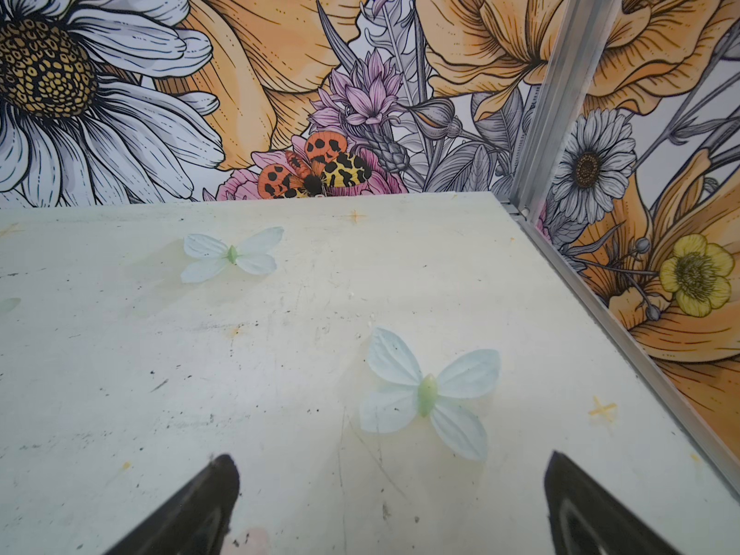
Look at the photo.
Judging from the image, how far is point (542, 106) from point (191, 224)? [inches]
17.5 inches.

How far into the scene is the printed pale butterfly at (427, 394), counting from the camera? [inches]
8.4 inches.

